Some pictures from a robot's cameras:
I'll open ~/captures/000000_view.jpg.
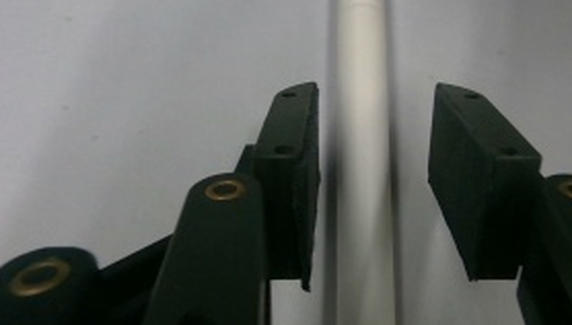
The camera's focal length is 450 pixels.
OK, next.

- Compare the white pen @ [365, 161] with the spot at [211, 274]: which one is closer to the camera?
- The spot at [211, 274].
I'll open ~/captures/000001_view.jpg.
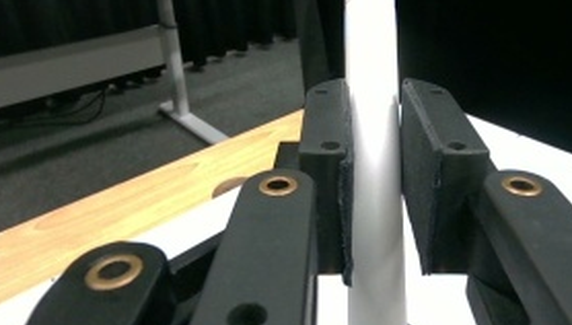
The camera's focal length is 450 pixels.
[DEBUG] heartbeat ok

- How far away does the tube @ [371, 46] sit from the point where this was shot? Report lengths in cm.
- 9.6cm.
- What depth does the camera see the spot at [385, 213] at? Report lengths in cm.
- 8.8cm.
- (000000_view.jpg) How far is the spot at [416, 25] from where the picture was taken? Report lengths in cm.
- 12.4cm.
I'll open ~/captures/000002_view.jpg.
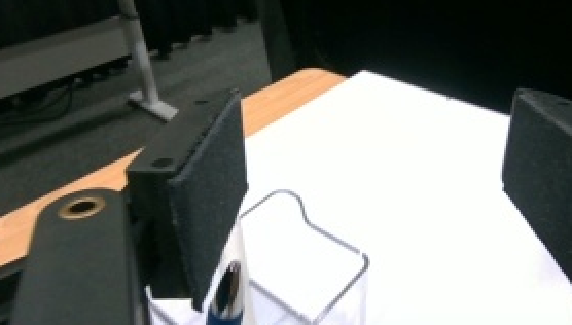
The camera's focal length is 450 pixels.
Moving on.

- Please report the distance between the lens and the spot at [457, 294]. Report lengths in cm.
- 29.4cm.
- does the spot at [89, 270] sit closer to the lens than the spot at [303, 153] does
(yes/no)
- Yes.
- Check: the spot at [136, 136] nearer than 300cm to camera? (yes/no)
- Yes.
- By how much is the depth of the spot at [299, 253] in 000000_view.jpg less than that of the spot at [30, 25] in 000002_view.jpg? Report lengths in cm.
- 177.3cm.
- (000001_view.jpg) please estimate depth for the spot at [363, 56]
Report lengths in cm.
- 9.7cm.
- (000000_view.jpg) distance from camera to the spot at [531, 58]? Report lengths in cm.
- 11.9cm.
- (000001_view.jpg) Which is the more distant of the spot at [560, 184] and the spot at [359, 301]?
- The spot at [560, 184].
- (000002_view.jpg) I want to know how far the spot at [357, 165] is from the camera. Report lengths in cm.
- 41.8cm.
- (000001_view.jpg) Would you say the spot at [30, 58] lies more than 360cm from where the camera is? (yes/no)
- No.
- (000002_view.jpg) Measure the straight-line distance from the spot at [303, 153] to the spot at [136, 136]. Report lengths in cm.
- 144.8cm.
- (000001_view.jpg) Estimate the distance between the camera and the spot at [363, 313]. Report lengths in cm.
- 8.5cm.
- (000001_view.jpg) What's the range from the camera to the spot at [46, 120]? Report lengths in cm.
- 194.0cm.
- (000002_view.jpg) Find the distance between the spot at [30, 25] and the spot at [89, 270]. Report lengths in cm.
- 210.7cm.
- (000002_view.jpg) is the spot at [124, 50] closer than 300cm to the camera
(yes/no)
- Yes.
